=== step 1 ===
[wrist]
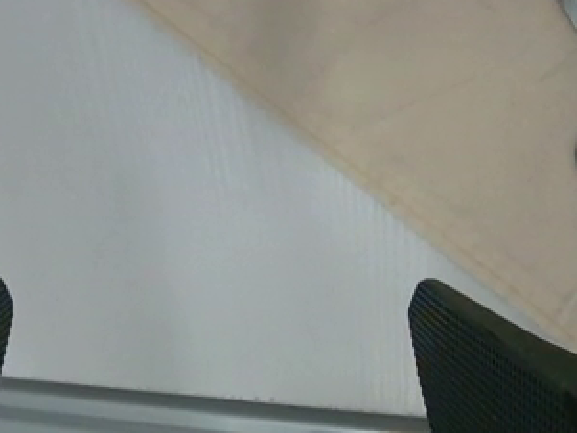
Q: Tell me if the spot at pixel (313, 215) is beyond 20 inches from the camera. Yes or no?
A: No.
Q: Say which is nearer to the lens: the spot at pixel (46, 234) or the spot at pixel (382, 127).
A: I'd say the spot at pixel (382, 127).
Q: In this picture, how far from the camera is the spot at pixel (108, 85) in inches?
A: Approximately 11.0 inches.
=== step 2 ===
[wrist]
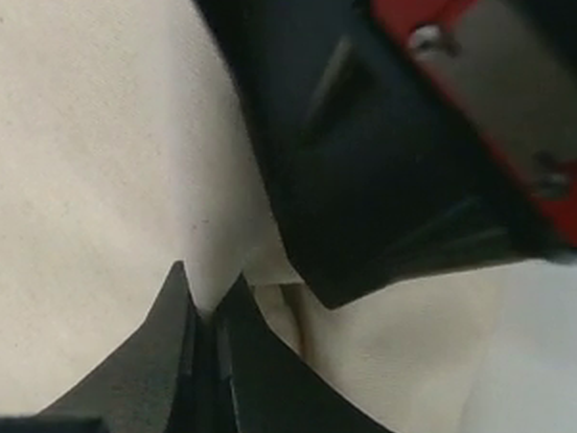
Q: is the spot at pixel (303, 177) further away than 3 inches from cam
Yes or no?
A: Yes.
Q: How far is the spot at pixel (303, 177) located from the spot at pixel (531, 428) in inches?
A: Looks like 4.4 inches.
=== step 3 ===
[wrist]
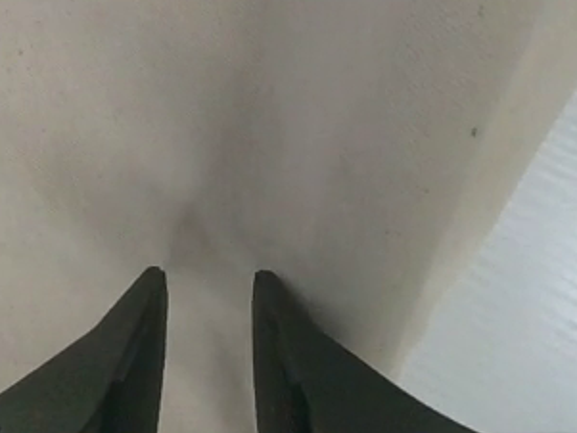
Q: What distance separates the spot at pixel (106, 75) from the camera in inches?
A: It's 6.0 inches away.
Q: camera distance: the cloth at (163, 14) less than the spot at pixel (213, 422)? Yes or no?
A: Yes.
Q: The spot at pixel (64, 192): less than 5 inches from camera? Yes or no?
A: No.
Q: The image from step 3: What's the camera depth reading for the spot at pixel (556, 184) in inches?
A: Somewhere near 7.4 inches.
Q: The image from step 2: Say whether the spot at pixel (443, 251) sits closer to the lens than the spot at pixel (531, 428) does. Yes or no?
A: Yes.
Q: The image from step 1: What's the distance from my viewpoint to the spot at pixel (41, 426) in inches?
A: Estimated at 14.7 inches.
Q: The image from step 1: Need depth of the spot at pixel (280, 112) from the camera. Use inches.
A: Looks like 10.5 inches.
